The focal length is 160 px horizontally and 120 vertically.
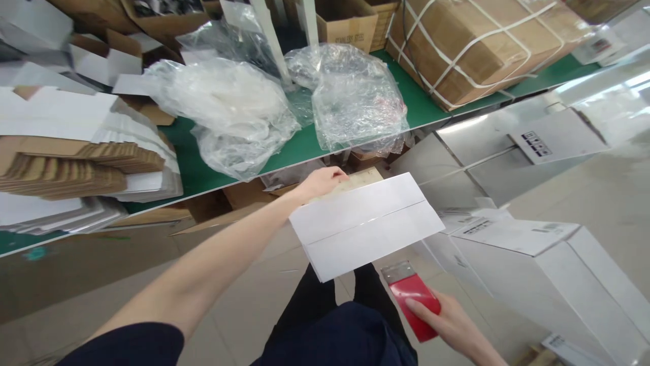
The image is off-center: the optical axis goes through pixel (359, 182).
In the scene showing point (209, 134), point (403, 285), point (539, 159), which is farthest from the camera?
point (539, 159)

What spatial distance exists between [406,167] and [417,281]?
0.868 meters

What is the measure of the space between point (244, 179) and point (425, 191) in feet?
3.060

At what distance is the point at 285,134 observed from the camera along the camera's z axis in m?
0.548

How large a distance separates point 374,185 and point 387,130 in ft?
0.906

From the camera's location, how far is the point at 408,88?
763 millimetres

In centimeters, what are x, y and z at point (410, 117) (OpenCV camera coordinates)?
(25.2, -42.3, 78.0)

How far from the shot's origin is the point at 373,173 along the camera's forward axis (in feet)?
3.355

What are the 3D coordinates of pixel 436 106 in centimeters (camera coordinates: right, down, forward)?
(36.6, -48.1, 75.4)

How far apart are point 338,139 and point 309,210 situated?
13.88 inches

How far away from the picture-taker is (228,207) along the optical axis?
81.6 cm

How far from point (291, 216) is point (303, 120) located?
46.6 centimetres

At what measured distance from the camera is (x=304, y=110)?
24.43 inches

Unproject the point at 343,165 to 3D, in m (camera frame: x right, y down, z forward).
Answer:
(-0.123, -0.182, 1.225)

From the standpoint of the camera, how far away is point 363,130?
56.4 centimetres

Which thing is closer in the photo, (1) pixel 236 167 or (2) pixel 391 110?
(1) pixel 236 167

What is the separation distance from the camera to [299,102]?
62.6 cm

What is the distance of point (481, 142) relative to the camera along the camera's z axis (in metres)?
0.772

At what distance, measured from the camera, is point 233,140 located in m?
0.545

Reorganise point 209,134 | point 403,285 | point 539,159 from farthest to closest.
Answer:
point 539,159
point 209,134
point 403,285

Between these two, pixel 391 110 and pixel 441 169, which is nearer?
pixel 391 110

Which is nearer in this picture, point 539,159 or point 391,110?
point 391,110

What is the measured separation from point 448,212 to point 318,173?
102.7 cm
